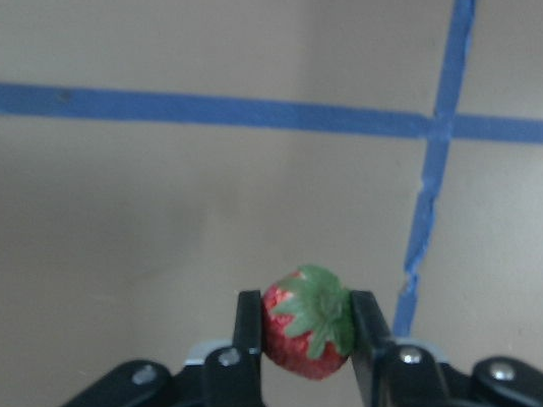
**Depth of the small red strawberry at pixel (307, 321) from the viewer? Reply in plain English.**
Maybe 13.8 cm.

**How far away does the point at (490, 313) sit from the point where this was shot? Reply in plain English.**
22.5 cm or so.

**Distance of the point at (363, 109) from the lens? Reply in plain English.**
Close to 17.8 cm.

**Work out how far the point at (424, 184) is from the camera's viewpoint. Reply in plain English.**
Close to 19.4 cm.

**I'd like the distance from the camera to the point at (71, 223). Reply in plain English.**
I'd say 17.0 cm.

